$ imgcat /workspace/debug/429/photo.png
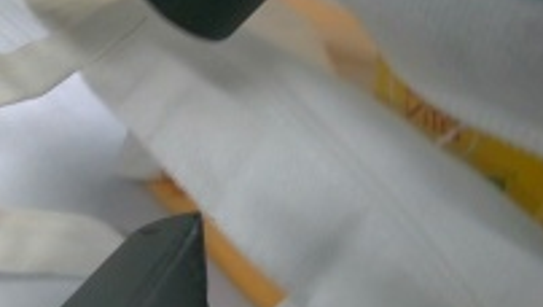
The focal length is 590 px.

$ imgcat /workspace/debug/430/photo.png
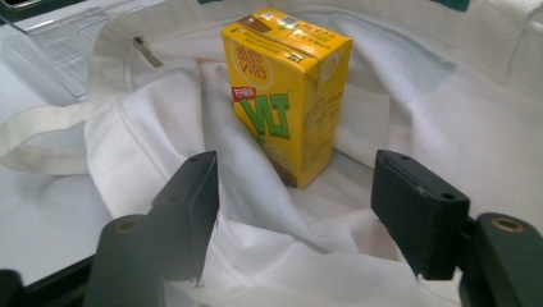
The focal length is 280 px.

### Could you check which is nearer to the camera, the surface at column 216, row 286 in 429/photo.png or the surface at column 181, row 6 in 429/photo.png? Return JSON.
{"value": "surface at column 181, row 6 in 429/photo.png"}

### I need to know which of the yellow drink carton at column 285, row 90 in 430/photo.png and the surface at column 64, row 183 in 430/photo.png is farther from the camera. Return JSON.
{"value": "surface at column 64, row 183 in 430/photo.png"}

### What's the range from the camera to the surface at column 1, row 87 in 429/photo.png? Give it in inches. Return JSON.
{"value_in": 8.0}

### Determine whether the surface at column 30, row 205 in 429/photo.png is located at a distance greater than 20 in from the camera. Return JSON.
{"value": false}

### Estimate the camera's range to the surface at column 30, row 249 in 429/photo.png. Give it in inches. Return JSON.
{"value_in": 9.0}

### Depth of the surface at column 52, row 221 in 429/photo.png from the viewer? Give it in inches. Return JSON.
{"value_in": 9.2}

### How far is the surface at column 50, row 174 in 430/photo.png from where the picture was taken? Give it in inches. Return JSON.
{"value_in": 9.3}

